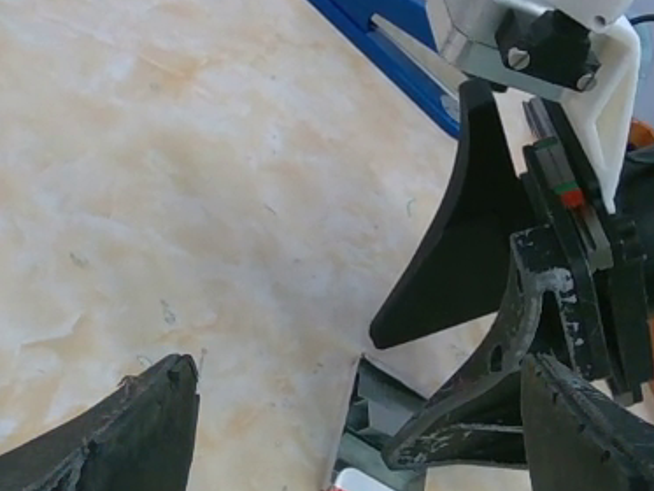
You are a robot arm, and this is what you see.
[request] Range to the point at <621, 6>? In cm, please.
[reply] 18.7 centimetres
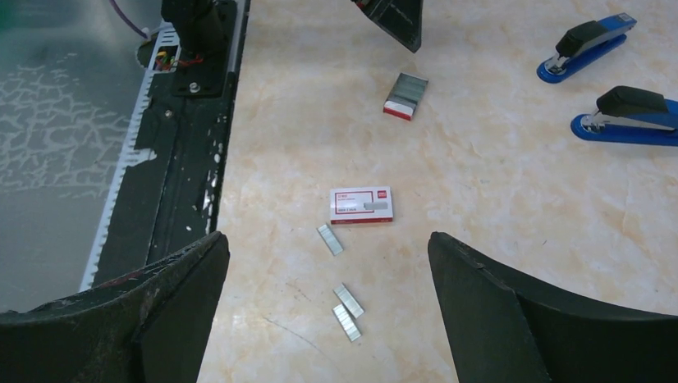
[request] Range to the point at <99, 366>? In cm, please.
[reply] 6.8 centimetres
